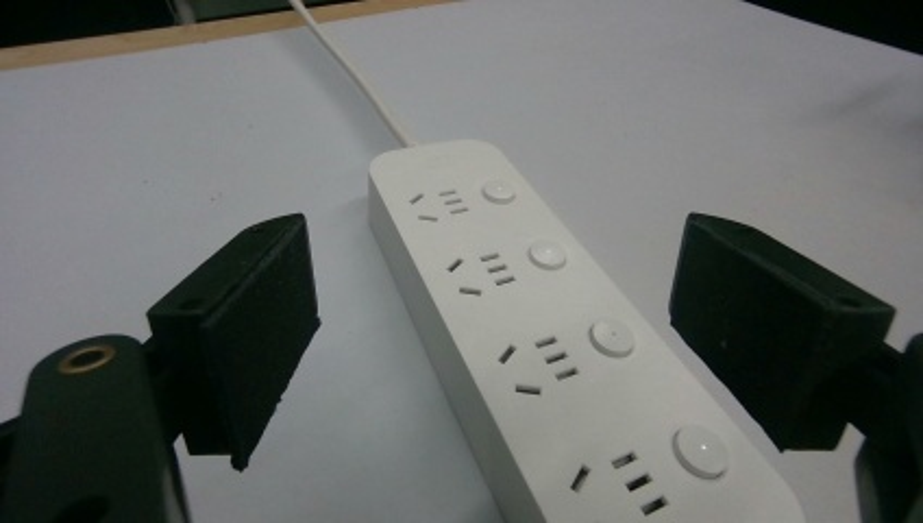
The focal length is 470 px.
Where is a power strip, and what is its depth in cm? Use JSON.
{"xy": [606, 441], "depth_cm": 13.4}
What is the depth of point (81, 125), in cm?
28.1
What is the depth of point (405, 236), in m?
0.188
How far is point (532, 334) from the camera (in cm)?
15.9
